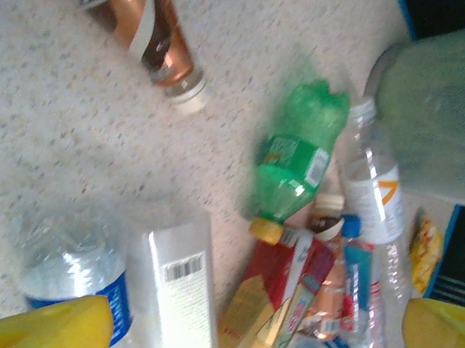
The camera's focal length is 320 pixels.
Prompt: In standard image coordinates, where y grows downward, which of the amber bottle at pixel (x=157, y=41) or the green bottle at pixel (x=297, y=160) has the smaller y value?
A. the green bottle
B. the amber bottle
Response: B.

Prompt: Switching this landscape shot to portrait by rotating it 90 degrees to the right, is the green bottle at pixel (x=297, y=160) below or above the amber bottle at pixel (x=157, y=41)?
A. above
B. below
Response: B.

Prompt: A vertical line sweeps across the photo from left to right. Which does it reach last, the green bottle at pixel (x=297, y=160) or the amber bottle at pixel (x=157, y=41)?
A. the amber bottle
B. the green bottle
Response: B.

